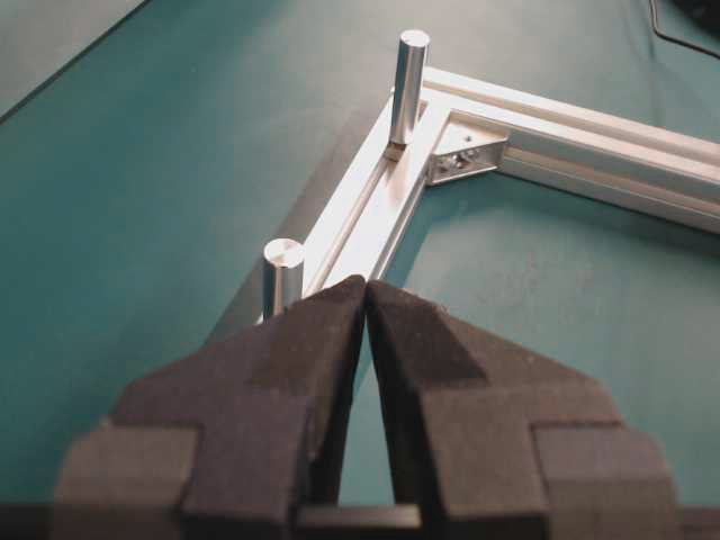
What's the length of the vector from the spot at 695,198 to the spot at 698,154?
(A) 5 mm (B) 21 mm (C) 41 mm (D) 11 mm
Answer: B
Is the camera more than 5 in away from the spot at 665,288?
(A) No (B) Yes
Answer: B
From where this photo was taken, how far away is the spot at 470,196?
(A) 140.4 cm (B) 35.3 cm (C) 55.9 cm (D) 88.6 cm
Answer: B
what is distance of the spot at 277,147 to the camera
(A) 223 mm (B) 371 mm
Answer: B
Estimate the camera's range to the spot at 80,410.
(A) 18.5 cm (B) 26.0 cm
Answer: B
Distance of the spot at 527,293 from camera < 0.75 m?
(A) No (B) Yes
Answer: B
